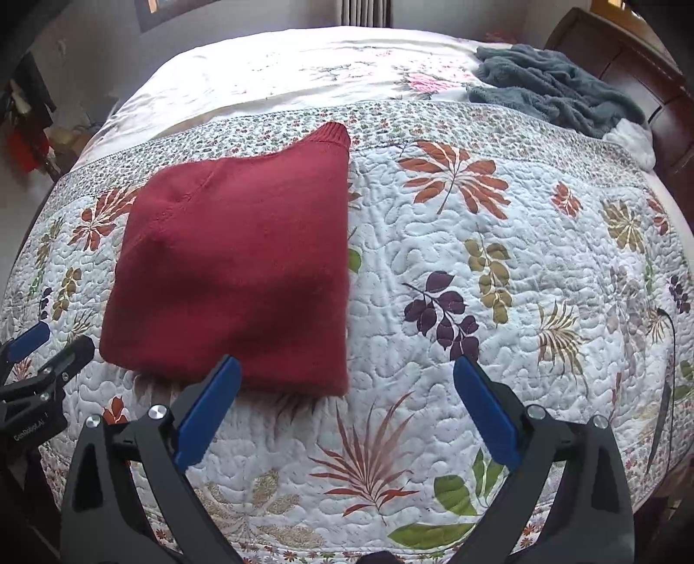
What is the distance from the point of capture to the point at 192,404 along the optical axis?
0.075 meters

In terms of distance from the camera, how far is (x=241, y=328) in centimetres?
18.6

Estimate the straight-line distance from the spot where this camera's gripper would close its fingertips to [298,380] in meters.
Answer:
0.068

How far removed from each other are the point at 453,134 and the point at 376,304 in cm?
31.6

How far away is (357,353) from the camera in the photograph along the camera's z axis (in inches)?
8.82

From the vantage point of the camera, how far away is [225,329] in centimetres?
18.6

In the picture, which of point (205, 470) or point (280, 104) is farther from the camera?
point (280, 104)

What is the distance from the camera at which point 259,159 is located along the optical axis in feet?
0.936

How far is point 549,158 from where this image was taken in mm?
336

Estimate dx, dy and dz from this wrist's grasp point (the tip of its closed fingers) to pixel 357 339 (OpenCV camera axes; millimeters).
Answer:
(7, 11, 100)

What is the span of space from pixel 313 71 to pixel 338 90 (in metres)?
0.174

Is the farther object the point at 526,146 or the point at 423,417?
the point at 526,146

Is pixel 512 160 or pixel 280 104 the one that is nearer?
pixel 512 160

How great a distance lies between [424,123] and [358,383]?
0.387 m

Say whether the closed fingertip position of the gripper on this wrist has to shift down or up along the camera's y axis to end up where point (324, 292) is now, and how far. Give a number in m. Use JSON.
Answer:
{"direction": "up", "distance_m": 0.031}

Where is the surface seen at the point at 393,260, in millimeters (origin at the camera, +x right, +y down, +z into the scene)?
(45, -25, 264)

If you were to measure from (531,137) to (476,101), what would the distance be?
143 mm

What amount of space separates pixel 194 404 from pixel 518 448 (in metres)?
0.106

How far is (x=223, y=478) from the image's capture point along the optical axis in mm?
169

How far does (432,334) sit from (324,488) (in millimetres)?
159

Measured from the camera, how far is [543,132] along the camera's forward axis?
0.366 meters

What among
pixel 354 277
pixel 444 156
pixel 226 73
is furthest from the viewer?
pixel 226 73

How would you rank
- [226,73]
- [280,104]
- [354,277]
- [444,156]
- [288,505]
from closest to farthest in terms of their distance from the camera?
[288,505] → [354,277] → [444,156] → [280,104] → [226,73]

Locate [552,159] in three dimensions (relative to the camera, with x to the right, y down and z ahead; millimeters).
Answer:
(370, -229, 336)

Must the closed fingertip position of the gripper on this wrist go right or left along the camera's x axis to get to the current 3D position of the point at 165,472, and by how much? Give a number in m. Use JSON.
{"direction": "left", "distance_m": 0.047}

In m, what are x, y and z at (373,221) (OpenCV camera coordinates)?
(0.029, -0.073, 0.294)

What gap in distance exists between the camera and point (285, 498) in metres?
0.166
